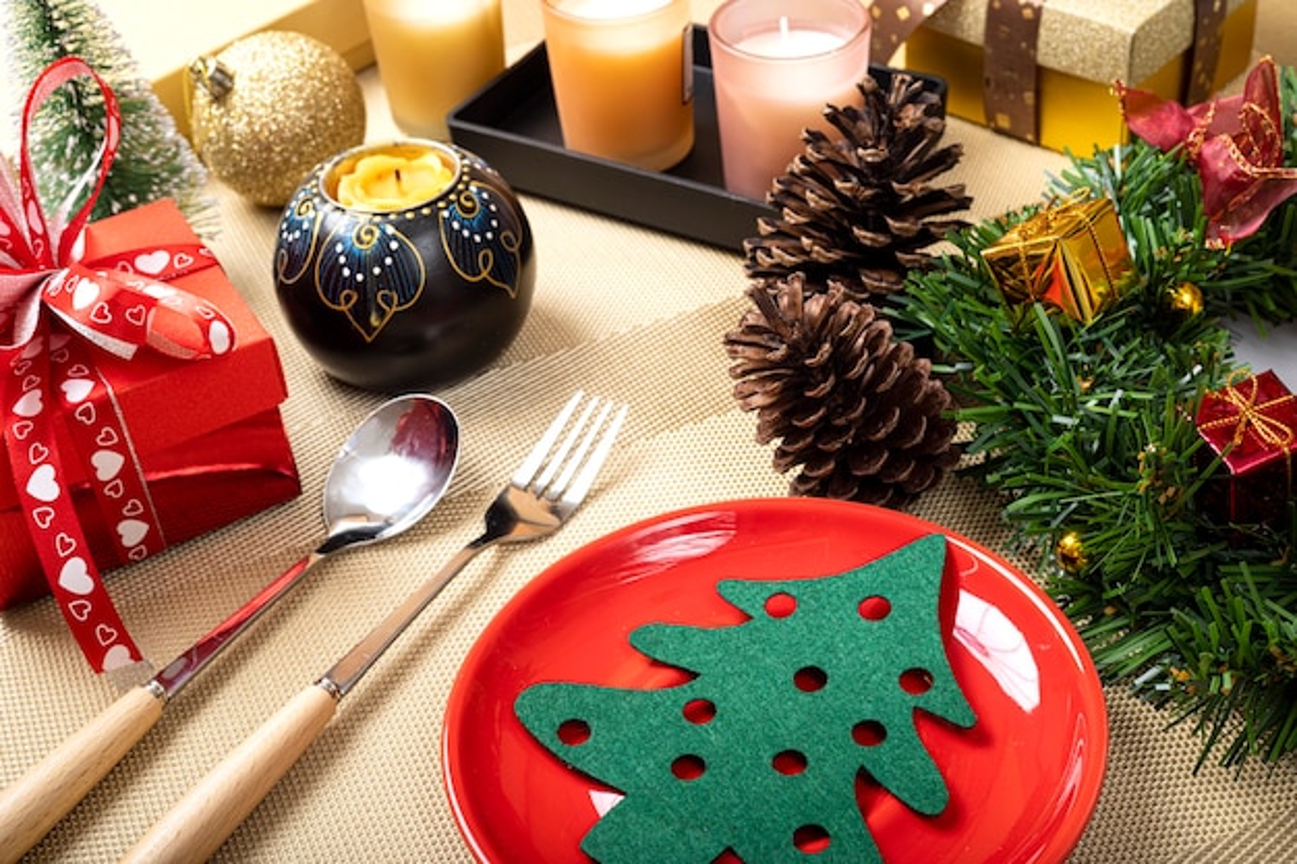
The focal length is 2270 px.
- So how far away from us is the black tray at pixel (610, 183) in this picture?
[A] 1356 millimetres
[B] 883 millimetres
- [B]
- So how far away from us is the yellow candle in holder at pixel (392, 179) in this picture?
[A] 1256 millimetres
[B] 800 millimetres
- [B]
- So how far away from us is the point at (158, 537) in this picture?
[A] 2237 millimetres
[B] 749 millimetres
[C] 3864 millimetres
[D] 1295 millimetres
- [B]
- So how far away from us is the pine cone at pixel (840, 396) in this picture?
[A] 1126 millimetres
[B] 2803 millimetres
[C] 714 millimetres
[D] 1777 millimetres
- [C]
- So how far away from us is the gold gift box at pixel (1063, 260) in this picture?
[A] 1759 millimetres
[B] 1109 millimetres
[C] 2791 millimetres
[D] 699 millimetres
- [D]
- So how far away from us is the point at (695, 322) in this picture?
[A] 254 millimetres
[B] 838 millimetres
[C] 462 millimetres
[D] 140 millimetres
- [B]
